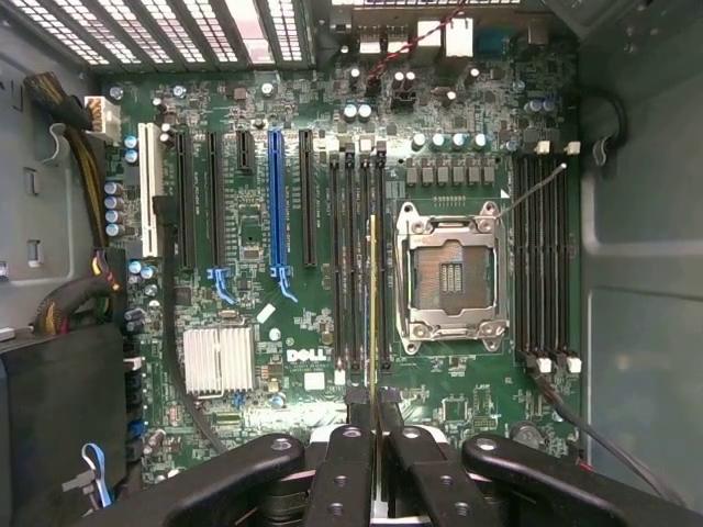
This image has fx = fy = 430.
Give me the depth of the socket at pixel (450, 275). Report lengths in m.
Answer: 0.295 metres
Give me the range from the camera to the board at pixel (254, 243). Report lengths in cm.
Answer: 29.3 centimetres
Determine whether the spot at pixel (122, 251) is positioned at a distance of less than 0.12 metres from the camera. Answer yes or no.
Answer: No
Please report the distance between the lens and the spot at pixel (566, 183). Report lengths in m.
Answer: 0.294 metres
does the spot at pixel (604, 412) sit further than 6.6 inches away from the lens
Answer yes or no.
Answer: Yes
